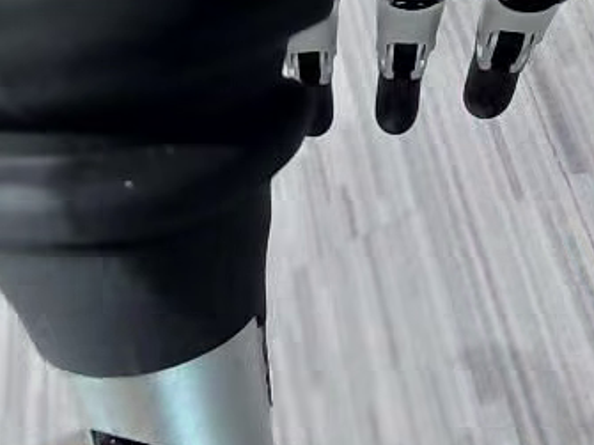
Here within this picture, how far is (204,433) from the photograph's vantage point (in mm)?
65

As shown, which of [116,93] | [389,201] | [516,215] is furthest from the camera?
[389,201]

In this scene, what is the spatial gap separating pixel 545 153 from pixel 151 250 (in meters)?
0.644

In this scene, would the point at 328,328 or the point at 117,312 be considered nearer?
the point at 117,312

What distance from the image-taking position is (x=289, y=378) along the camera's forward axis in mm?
817

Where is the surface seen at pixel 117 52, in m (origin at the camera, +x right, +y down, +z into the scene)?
(-0.015, -0.014, 0.046)

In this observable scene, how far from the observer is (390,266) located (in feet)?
2.391

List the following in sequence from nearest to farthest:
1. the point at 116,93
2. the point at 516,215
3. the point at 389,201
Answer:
the point at 116,93, the point at 516,215, the point at 389,201

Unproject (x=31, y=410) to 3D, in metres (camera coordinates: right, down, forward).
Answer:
(-0.687, 0.488, 1.405)

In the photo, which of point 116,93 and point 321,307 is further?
point 321,307

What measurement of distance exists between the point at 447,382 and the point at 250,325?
2.060 feet

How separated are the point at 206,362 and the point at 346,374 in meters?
0.714

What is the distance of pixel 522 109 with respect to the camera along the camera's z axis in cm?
64.8

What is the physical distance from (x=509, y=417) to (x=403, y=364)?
14.7 centimetres

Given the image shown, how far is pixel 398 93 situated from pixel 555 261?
48.5 cm

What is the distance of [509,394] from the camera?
58.5 centimetres

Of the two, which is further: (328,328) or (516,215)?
(328,328)

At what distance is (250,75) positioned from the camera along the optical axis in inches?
2.11

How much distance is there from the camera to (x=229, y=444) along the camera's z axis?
0.068 metres

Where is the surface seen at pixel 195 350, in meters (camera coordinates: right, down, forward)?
(-0.011, 0.014, 0.061)

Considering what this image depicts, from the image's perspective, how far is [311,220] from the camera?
2.791 ft

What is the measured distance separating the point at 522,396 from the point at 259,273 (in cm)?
59.5

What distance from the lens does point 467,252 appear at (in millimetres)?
656
